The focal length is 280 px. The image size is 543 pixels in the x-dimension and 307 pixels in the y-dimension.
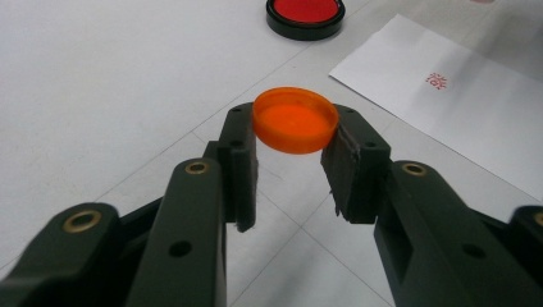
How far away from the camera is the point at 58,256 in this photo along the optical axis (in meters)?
0.044

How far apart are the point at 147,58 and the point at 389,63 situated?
19.1cm

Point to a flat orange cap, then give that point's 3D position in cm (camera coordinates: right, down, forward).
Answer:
(295, 119), at (0.7, -1.0, 8.3)

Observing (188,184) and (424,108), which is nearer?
(188,184)

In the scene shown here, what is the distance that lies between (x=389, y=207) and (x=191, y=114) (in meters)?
0.151

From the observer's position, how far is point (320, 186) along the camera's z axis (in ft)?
0.527

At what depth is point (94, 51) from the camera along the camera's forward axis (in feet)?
0.723

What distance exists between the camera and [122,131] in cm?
17.9

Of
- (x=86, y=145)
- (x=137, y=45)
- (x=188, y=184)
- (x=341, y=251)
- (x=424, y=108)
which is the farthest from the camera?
(x=137, y=45)

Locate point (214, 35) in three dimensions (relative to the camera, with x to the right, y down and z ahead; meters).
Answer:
(-0.049, -0.101, 0.236)

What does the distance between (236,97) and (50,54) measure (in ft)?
0.512

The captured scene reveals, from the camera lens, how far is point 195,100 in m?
0.195

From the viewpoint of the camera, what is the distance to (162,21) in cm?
24.5

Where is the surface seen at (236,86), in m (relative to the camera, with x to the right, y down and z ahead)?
(-0.026, -0.049, 0.203)

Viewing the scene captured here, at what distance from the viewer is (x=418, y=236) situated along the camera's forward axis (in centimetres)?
5.4

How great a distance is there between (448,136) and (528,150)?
0.049 m

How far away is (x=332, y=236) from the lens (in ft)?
0.477

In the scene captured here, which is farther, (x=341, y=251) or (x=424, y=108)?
(x=424, y=108)
